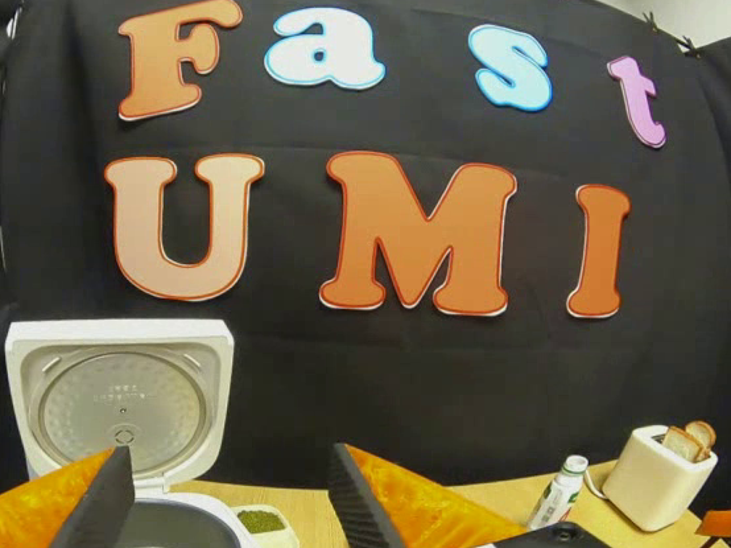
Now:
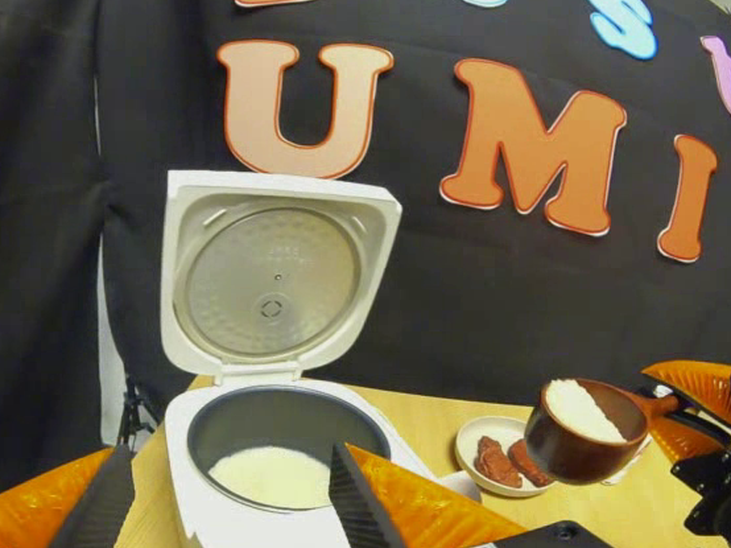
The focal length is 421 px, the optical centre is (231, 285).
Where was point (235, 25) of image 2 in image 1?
[121, 141]
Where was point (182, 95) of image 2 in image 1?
[80, 212]
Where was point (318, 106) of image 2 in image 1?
[197, 222]
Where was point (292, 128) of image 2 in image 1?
[175, 247]
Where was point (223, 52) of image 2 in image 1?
[110, 171]
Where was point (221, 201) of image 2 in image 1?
[53, 351]
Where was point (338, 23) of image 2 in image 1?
[215, 129]
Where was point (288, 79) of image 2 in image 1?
[168, 197]
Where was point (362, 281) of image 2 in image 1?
[209, 407]
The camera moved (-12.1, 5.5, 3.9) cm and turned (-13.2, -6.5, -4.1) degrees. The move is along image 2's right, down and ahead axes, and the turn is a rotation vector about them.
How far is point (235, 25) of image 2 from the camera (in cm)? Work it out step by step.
Same point in image 1: (121, 141)
Lens distortion: too large to triangulate
Depth by eye ≈ 69.3 cm
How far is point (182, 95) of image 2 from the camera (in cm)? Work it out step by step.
Same point in image 1: (80, 212)
Lens distortion: too large to triangulate
Depth by eye ≈ 80.9 cm
